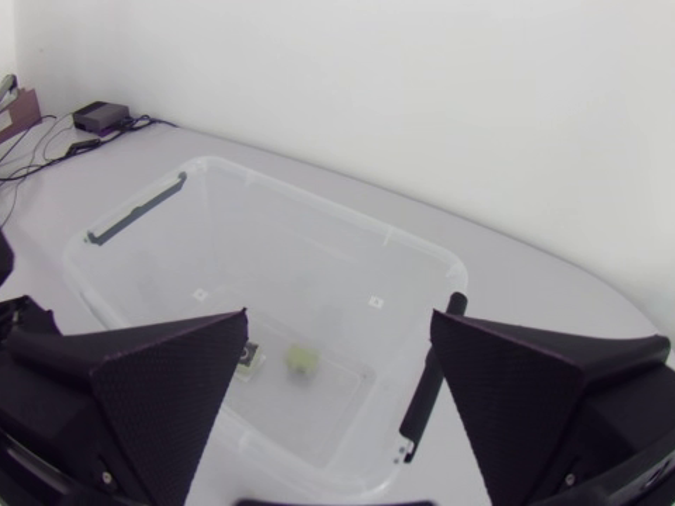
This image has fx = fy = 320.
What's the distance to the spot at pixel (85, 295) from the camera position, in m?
About 0.170 meters from the camera.
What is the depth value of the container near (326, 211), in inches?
Roughly 10.5 inches from the viewpoint.
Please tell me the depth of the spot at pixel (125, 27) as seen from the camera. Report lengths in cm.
It's roughly 60.5 centimeters from the lens.
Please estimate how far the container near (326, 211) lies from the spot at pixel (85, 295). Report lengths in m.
roughly 0.204 meters
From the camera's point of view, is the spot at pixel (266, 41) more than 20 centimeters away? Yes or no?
Yes.
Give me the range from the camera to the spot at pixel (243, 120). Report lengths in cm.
About 66.2 centimeters from the camera.
